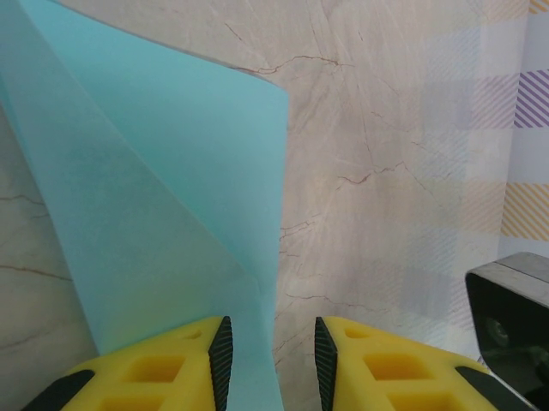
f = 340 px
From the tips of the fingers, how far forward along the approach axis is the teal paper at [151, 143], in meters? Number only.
0.009
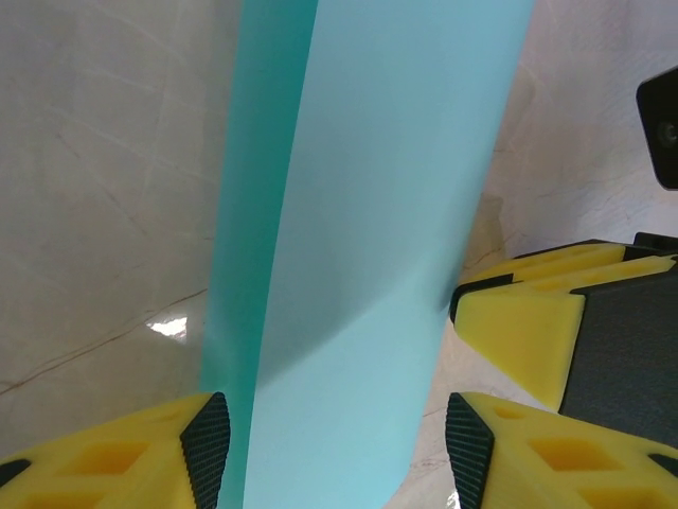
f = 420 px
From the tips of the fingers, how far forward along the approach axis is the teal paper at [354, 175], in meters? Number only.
0.028
